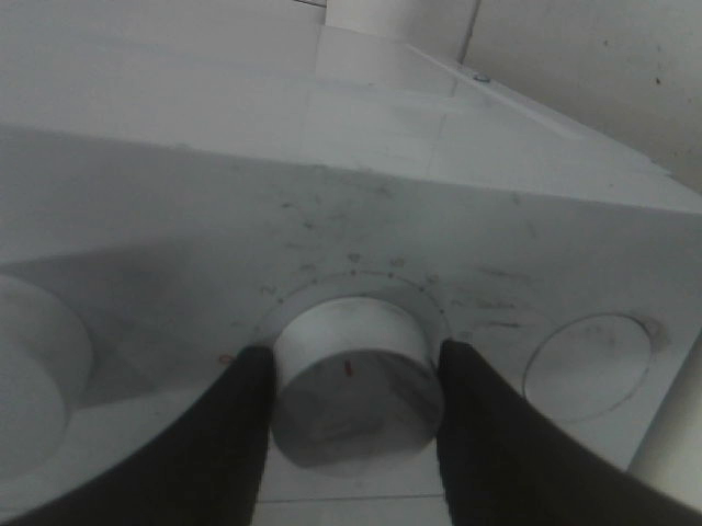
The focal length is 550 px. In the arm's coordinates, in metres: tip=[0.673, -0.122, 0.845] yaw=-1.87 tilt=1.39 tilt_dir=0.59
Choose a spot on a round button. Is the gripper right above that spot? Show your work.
Round button: pixel (592, 367)
Spot straight below the gripper: (351, 384)
Error right in the image ≈ -0.004 m
Error up in the image ≈ 0.005 m
Image right, in the arm's axes = (cos(yaw), sin(yaw)) = (cos(-1.87), sin(-1.87)) = (-0.295, -0.956)
Image up, in the arm's axes = (-sin(yaw), cos(yaw)) = (0.956, -0.295)
Move = error right × image right + error up × image up = -0.004 × (-0.295, -0.956) + 0.005 × (0.956, -0.295) = (0.006, 0.002) m
Target = tip + move = (0.673, -0.122) + (0.006, 0.002) = (0.679, -0.120) m
Length of the move = √(0.006² + 0.002²) = 0.006 m
Lined up (within 0.02 m)? 0.006 < 0.02, so yes
